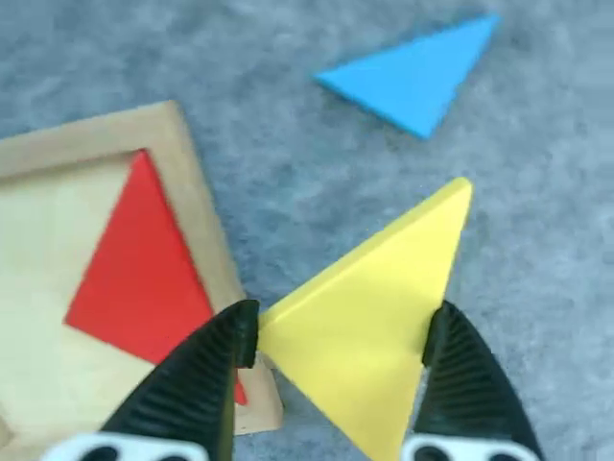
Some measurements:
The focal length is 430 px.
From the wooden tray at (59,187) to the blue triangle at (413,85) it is 0.10 metres.
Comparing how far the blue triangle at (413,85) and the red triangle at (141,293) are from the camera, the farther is the red triangle.
